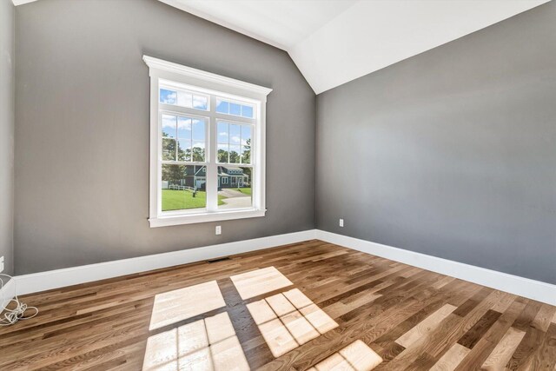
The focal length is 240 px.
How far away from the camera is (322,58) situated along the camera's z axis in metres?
3.94

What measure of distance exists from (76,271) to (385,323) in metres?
3.07

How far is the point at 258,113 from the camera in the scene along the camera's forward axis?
13.0ft

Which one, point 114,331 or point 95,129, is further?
point 95,129

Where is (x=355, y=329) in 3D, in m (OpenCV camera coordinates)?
(0.59, 1.09, 1.84)

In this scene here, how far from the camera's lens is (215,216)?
348 centimetres

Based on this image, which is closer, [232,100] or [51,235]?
[51,235]

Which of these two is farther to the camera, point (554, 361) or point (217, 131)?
point (217, 131)

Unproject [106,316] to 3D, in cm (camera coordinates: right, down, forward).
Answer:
(-141, 108, 200)

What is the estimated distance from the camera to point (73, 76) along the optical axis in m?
2.56

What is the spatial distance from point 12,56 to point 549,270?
544 cm

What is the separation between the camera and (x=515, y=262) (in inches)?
96.8

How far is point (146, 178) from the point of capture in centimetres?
297

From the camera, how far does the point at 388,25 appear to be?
9.97 feet

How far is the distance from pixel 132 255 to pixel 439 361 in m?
3.08

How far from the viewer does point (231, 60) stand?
3.61 metres

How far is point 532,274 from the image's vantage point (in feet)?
7.76

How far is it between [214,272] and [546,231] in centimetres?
344

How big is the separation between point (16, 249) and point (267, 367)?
265 centimetres

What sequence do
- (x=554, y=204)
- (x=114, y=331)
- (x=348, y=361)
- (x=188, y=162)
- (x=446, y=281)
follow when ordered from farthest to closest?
1. (x=188, y=162)
2. (x=446, y=281)
3. (x=554, y=204)
4. (x=114, y=331)
5. (x=348, y=361)

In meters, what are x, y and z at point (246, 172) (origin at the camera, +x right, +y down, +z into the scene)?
(-0.52, -0.21, 3.96)

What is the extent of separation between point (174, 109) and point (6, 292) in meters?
2.46

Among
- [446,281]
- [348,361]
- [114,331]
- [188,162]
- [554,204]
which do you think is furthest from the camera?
[188,162]
